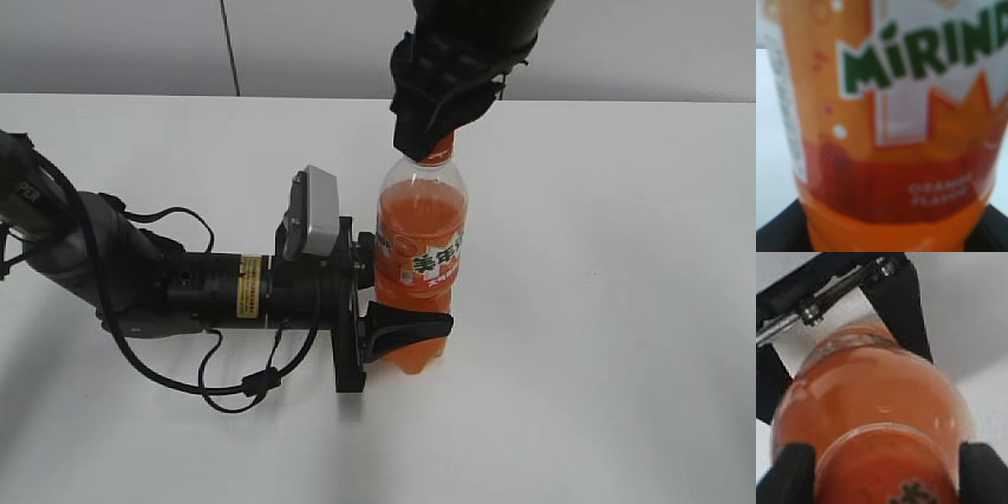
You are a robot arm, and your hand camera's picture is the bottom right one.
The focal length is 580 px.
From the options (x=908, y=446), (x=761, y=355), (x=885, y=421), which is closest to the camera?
(x=908, y=446)

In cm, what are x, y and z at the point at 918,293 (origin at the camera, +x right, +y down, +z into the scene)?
(1.6, -3.6, 24.9)

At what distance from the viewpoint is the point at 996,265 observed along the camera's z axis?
1.108ft

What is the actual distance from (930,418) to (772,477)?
0.166 feet

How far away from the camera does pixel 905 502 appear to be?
10.8 centimetres

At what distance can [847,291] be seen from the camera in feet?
0.82

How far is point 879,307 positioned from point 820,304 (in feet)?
0.09

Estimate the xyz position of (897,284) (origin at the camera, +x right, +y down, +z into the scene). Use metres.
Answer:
(0.007, -0.040, 0.246)

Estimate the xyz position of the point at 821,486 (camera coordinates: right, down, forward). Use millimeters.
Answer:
(-12, 21, 113)

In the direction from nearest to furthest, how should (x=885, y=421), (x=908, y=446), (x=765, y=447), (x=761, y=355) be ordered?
(x=908, y=446)
(x=885, y=421)
(x=761, y=355)
(x=765, y=447)

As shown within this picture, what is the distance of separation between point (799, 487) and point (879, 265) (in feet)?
0.53

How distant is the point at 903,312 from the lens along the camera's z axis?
25.1cm

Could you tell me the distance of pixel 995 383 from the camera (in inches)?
13.71

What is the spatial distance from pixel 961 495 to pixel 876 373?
52 millimetres

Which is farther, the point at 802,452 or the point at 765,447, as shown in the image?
the point at 765,447

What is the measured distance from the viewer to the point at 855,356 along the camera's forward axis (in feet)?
0.53

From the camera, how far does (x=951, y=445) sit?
138mm

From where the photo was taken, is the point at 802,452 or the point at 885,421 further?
the point at 885,421

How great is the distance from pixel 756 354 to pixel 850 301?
0.09 m

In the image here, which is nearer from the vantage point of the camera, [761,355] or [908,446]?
[908,446]

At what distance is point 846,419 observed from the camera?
0.14 metres

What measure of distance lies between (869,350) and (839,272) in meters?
0.09

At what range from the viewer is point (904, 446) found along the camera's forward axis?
0.11 m
